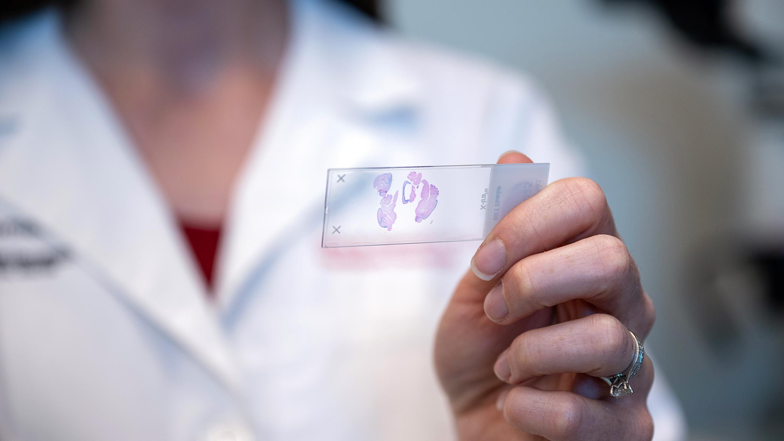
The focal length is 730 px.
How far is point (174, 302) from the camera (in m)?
0.354
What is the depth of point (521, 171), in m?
0.240
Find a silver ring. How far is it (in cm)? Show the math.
Position in the image: (627, 373)
Opposite edges: (614, 396), (641, 341)
Size in the image = sqrt((641 - 614)^2 + (396 - 341)^2) = 61 px
Physical size: about 2.0 cm
Depth = focal length * physical size / size in the image = 730 * 2.0 / 61 = 23.9 cm
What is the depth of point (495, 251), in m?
0.230
